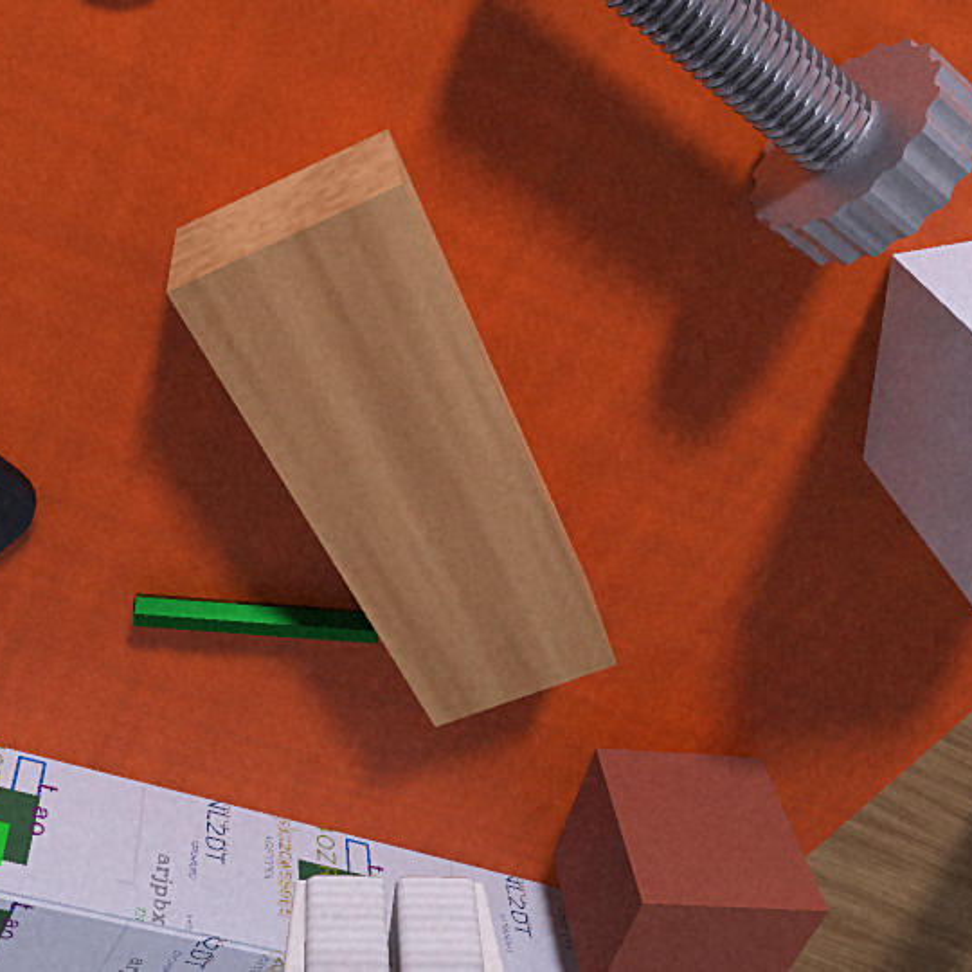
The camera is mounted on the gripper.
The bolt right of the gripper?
yes
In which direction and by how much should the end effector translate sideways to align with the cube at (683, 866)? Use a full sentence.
The sideways correction needed to align the end effector with the cube at (683, 866) is 0.06m right.
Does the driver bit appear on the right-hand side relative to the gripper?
no
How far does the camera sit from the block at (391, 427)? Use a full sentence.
The distance between the lens and the block at (391, 427) is 0.17m.
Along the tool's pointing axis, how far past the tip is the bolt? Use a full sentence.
Moving straight along its axis, the tool tip reaches the level of the bolt after 0.08m.
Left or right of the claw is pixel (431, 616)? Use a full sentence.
To center on pixel (431, 616), the arm must translate right.
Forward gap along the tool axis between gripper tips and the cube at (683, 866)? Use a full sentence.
In the gripper's forward direction, the gap from the tips to the cube at (683, 866) measures 0.06m.
